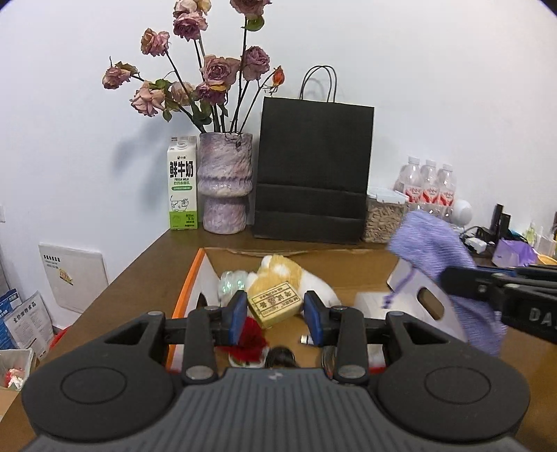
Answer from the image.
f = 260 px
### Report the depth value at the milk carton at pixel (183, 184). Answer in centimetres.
60.5 centimetres

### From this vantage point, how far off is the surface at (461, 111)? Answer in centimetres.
58.1 centimetres

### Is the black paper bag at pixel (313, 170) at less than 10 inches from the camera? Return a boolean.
false

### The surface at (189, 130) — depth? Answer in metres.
0.653 metres

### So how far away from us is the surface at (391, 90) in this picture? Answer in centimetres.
58.5 centimetres

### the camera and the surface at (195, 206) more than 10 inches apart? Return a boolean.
true

